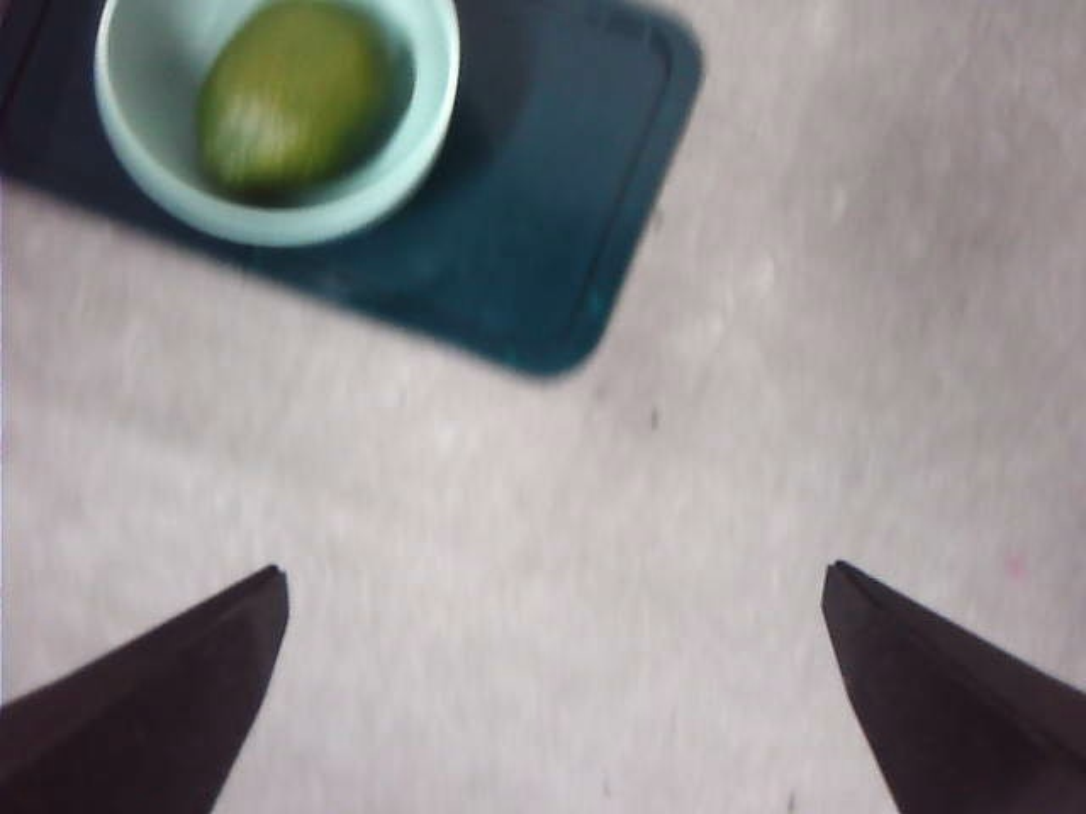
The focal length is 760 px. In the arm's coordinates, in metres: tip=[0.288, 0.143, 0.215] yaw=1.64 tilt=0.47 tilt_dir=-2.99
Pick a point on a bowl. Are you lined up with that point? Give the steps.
Bowl: pixel (156, 50)
Where the gripper would land: (573, 524)
Error right in the picture ≈ -0.150 m
Error up in the picture ≈ 0.169 m
Picture right, in the arm's axes = (cos(yaw), sin(yaw)) = (cos(1.64), sin(1.64)) = (-0.069, 0.998)
Picture up, in the arm's axes = (-sin(yaw), cos(yaw)) = (-0.998, -0.069)
Move = error right × picture right + error up × picture up = -0.150 × (-0.069, 0.998) + 0.169 × (-0.998, -0.069) = (-0.158, -0.161) m
Goal = tip + move = (0.288, 0.143) + (-0.158, -0.161) = (0.130, -0.018) m
Distance to move = √((-0.158)² + (-0.161)²) = 0.226 m
Lined up (within 0.02 m)? 0.226 ≥ 0.02, so no
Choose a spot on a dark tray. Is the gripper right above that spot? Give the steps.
Dark tray: pixel (503, 262)
Where the gripper would land: (573, 524)
Error right in the picture ≈ -0.030 m
Error up in the picture ≈ 0.106 m
Picture right, in the arm's axes = (cos(yaw), sin(yaw)) = (cos(1.64), sin(1.64)) = (-0.069, 0.998)
Picture up, in the arm's axes = (-sin(yaw), cos(yaw)) = (-0.998, -0.069)
Move = error right × picture right + error up × picture up = -0.030 × (-0.069, 0.998) + 0.106 × (-0.998, -0.069) = (-0.104, -0.037) m
Goal = tip + move = (0.288, 0.143) + (-0.104, -0.037) = (0.184, 0.106) m
Distance to move = √((-0.104)² + (-0.037)²) = 0.110 m
Lined up (within 0.02 m)? 0.110 ≥ 0.02, so no
